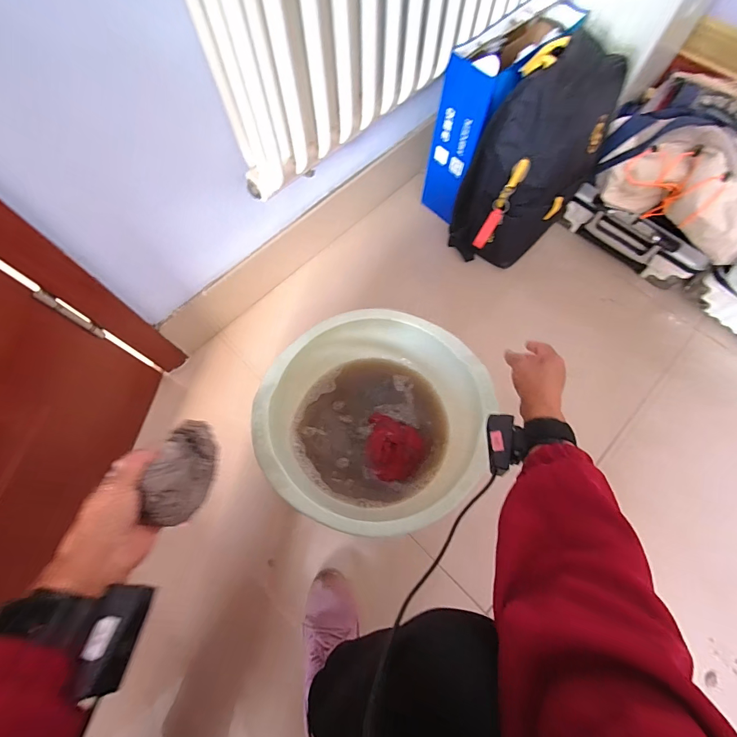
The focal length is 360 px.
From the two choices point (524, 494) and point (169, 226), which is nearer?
point (524, 494)

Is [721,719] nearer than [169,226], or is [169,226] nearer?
[721,719]

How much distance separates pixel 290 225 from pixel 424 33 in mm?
401

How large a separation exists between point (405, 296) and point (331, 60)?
0.64 metres

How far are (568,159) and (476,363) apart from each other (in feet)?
1.25

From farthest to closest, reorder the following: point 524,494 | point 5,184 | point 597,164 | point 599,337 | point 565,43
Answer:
point 599,337 > point 597,164 > point 565,43 > point 5,184 > point 524,494

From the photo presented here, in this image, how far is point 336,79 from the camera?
519 mm

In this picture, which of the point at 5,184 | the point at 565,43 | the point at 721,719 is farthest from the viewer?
the point at 565,43

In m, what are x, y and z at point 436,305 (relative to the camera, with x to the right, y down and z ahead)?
(0.209, -0.193, 1.107)

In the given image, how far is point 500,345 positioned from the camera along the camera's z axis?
109.7cm

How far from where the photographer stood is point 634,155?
675 millimetres

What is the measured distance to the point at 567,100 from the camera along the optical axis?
0.56 metres

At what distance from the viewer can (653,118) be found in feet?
2.19

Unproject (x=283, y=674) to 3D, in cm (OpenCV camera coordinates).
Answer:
(-14.4, 51.7, 60.7)

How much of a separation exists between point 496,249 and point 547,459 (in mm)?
591

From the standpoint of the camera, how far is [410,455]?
677 millimetres

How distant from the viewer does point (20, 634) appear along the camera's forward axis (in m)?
0.25

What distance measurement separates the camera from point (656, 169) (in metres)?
0.68

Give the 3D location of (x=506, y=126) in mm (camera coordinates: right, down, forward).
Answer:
(235, -411, 611)

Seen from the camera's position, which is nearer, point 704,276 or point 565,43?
point 565,43

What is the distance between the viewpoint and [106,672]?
26.1cm

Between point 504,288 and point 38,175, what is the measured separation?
102.0 centimetres

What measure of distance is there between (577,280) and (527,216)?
0.32 m
